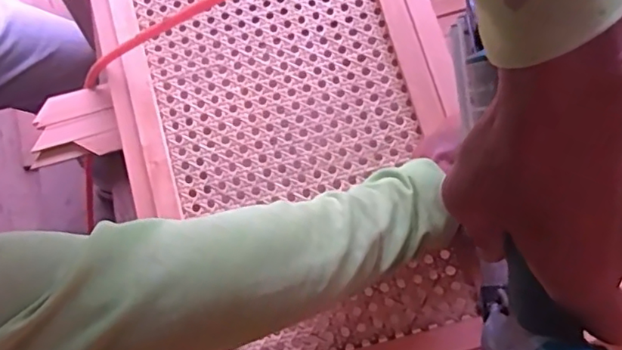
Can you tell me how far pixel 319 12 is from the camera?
0.52 m

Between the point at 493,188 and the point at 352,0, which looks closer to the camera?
the point at 493,188

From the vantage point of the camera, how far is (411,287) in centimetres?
47.2

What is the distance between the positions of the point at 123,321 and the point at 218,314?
50 mm

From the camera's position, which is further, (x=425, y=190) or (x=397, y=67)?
(x=397, y=67)

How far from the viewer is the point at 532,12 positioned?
0.625ft

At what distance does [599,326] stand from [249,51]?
0.36 m

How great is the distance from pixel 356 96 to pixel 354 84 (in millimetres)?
11

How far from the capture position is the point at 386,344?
460 mm

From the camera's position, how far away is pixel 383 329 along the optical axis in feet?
1.54

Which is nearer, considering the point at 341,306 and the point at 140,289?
the point at 140,289

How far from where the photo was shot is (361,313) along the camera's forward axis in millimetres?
472

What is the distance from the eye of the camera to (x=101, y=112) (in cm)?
53.2

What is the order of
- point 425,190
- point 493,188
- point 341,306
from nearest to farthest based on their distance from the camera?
point 493,188, point 425,190, point 341,306

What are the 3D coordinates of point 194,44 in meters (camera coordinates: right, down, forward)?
(-0.113, -0.125, 0.518)

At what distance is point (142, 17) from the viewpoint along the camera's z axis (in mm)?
526

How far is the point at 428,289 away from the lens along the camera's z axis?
0.47 meters

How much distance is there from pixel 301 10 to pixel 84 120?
238 millimetres

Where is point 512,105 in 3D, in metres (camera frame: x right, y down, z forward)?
(0.076, -0.027, 0.218)

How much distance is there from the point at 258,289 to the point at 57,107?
0.35 meters

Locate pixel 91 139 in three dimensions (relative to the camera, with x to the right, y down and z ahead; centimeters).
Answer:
(-21.8, -3.5, 52.5)

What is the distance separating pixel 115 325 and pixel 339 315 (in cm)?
26.8

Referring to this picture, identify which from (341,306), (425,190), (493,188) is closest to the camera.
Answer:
(493,188)
